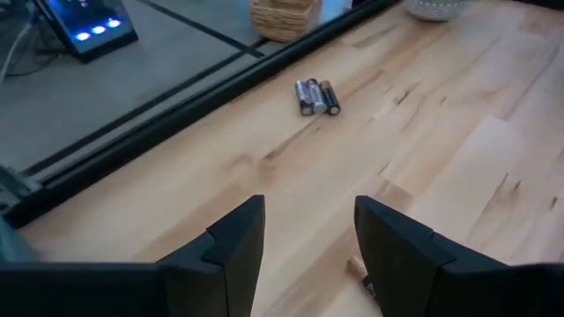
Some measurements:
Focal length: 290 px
Moving rightward in the image from the black frame rail located at column 75, row 176, is the gripper heading away from or toward the battery located at column 328, row 92?
Answer:
toward
To guard the battery located at column 328, row 92 against a sideways collision with the black frame rail located at column 75, row 176, on which side of the battery located at column 328, row 92 should a bumper go, right or left?
Answer:
left
